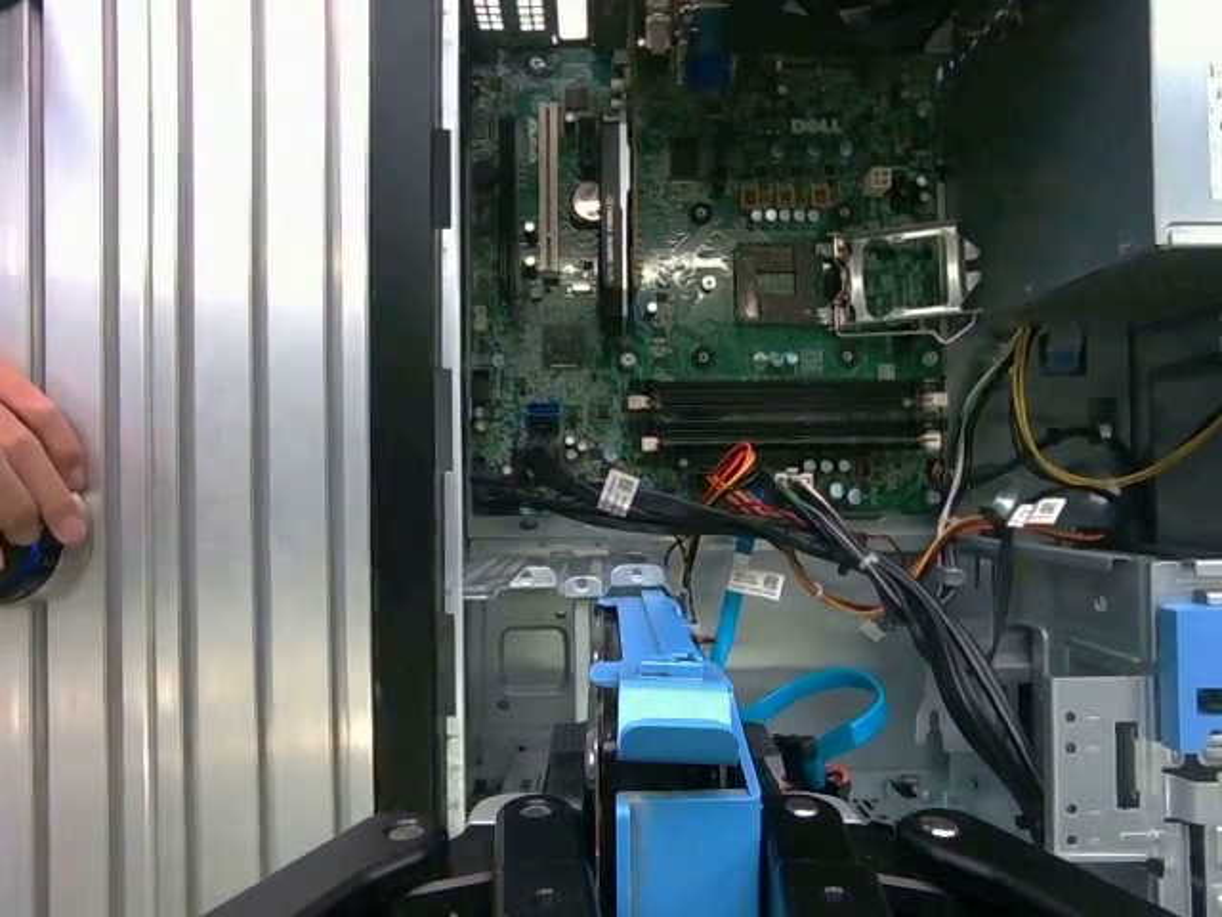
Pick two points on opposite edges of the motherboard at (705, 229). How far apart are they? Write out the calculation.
Real size: about 21.0 cm
Edge pixels: (702, 470), (708, 61)
Apparent size = sqrt((708 - 702)^2 + (470 - 61)^2) = 409 px
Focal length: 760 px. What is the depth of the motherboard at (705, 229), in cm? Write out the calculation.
Distance from the camera = focal length * real size / apparent size = 760 * 21.0 / 409 = 39.0 cm
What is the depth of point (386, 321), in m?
0.230
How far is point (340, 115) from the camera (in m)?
0.410
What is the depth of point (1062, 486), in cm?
36.3
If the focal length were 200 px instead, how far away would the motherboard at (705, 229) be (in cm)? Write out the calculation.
Distance from the camera = focal length * real size / apparent size = 200 * 21.0 / 409 = 10.3 cm
